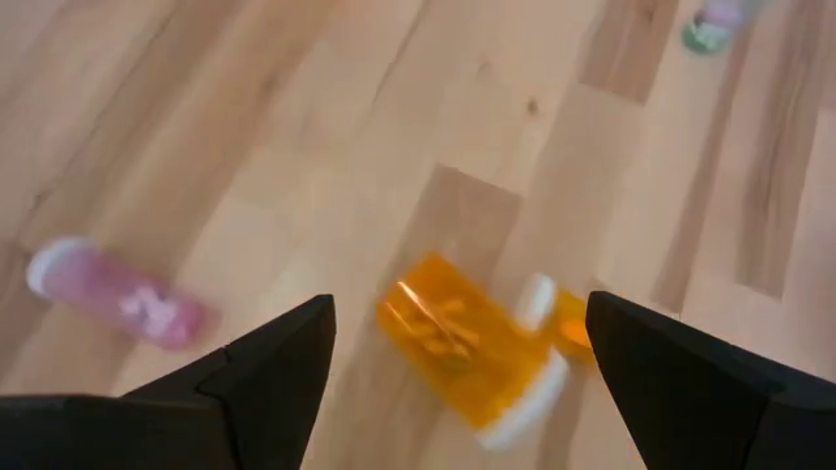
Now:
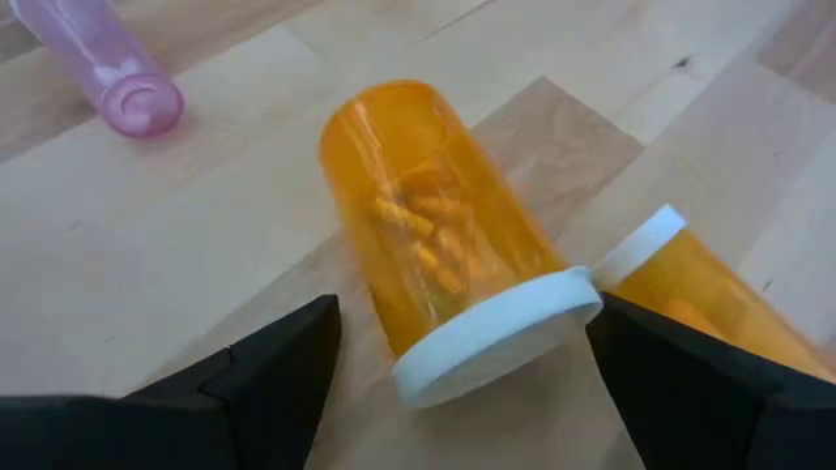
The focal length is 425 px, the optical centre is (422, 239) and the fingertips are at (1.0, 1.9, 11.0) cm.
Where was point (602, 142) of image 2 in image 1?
[494, 205]
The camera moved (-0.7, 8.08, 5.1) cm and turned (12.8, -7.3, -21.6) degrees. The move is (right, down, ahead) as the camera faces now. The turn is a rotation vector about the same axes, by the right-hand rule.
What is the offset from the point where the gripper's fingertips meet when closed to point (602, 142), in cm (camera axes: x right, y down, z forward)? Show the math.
Same point in image 1: (494, 205)
Lens distortion: small
Corrected for the turn = (494, 205) rotated by (-12.8, 7.3, 21.6) degrees = (541, 340)
Shift in y = 340 - 142 = 198 px
Pixels from centre = 340 - 239 = 101 px
Depth = (focal length * move down - pixels from centre * move ahead) / shift = (425 * 8.08 - 101 * 5.1) / 198 = (3434 - 515.1) / 198 = 2918.9 / 198 = 14.7 cm
Right of the camera = (x - centre x) * depth / focal length = (602 - 422) * 14.7 / 425 = 6.2 cm
Down from the camera = (y - centre y) * depth / focal length = (142 - 239) * 14.7 / 425 = -3.4 cm
From the fingertips = (right, down, depth) - fingertips = (6.2, -3.4, 14.7) - (1.0, 1.9, 11.0) = (5.2, -5.3, 3.7) cm
Between the fingers? no
